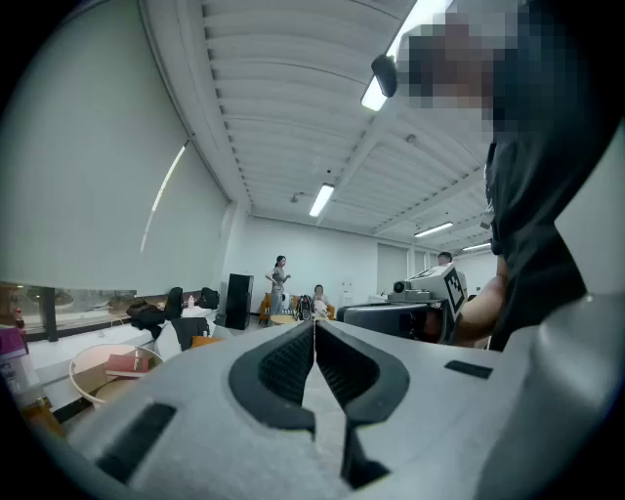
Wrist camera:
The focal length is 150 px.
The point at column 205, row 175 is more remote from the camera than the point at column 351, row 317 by 1.69 m.
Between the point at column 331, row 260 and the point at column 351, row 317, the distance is 4.08 m.
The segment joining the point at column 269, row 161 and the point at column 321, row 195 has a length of 1.04 m.
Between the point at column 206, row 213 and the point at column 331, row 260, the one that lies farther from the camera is the point at column 331, row 260.
